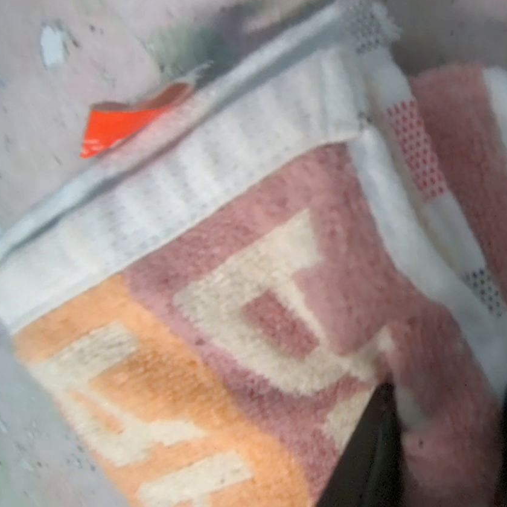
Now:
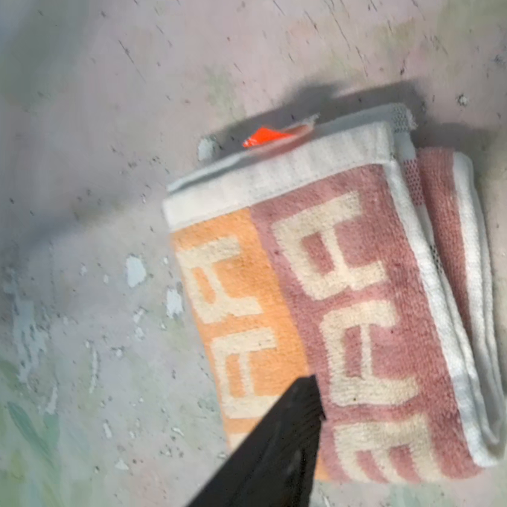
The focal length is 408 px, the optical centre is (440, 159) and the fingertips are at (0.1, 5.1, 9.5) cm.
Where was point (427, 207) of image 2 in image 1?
[454, 197]
